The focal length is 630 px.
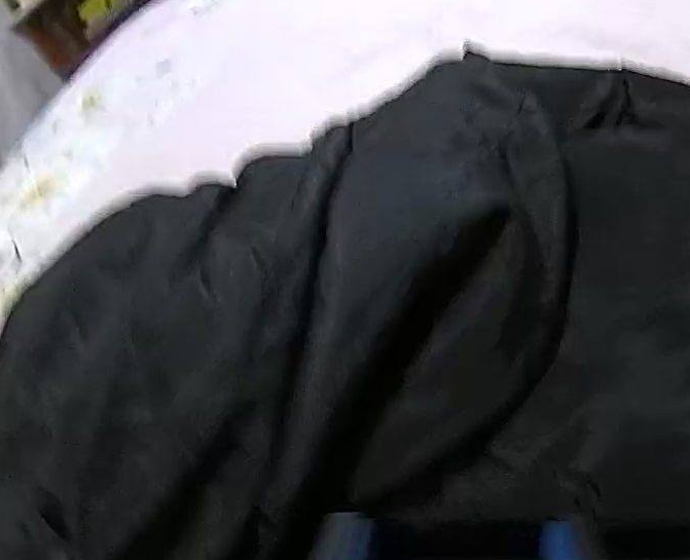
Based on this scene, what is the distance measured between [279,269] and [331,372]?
46mm

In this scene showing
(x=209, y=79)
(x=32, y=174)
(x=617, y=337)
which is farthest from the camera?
(x=32, y=174)

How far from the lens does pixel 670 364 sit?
5.87 inches

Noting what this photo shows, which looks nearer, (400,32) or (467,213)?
(467,213)

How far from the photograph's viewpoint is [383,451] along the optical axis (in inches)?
7.08

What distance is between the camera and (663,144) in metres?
0.187

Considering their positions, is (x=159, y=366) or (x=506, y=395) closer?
(x=506, y=395)

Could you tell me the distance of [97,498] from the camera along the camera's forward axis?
0.206 meters

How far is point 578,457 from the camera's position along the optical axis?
15.1cm

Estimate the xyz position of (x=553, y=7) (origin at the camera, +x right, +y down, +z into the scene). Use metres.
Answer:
(0.145, -0.208, 0.418)

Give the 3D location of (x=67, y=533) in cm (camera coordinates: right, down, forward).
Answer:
(-10.8, 8.9, 20.5)

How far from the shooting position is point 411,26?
50.9 centimetres

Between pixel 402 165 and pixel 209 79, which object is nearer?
pixel 402 165

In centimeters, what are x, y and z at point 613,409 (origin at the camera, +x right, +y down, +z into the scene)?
(7.0, 3.3, 15.2)

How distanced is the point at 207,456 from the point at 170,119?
51.0 cm

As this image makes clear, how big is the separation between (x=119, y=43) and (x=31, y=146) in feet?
1.039

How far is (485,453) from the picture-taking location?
6.65 inches

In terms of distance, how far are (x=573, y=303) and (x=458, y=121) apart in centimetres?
8.5

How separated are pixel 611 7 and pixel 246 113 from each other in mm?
315

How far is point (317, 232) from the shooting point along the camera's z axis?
0.220m

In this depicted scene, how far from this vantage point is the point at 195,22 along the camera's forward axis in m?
0.904

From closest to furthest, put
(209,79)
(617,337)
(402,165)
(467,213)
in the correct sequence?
(617,337)
(467,213)
(402,165)
(209,79)

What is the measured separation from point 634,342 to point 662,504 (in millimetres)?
45
